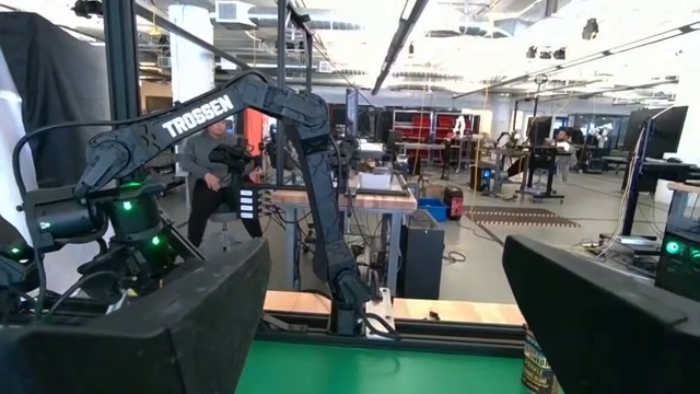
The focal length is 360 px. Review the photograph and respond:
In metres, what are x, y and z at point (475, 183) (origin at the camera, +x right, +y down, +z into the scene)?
(1.793, -0.157, 5.040)

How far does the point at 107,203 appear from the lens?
43.8cm

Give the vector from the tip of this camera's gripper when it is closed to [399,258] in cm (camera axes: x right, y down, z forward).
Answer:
(32.4, 40.2, 222.6)

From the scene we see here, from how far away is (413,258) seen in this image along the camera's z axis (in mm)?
2270

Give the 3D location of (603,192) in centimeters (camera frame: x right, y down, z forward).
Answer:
(381.5, -3.5, 529.0)

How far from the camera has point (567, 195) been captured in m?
5.53

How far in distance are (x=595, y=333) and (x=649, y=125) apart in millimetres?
4239

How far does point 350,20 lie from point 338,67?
1.869 feet

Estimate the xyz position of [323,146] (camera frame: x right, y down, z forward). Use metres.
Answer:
(-0.037, -0.071, 0.524)

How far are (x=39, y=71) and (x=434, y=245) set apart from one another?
2432 millimetres

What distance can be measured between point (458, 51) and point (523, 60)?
2.723 feet

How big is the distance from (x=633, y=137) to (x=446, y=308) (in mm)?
3880

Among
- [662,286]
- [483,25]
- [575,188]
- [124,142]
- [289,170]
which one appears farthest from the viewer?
[575,188]

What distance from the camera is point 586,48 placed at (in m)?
4.39

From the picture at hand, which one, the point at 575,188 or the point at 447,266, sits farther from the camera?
the point at 575,188

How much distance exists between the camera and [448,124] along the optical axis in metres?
4.76

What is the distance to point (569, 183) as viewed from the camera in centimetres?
560.0

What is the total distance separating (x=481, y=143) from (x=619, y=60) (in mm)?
1886

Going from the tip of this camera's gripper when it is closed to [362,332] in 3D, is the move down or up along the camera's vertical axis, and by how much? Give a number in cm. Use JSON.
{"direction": "down", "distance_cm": 21.6}

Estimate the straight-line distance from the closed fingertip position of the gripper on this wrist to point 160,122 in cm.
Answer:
43.0

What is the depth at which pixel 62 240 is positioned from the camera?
0.43 m

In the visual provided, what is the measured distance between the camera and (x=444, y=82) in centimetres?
463.7

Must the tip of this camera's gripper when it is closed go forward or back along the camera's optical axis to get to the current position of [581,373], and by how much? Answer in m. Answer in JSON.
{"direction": "back", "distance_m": 0.034}

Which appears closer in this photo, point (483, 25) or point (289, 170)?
point (289, 170)

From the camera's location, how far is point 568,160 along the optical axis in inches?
196.57

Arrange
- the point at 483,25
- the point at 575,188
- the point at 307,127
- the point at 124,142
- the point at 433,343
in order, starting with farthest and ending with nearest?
the point at 575,188 > the point at 483,25 > the point at 433,343 > the point at 307,127 > the point at 124,142

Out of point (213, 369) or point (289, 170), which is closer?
point (213, 369)
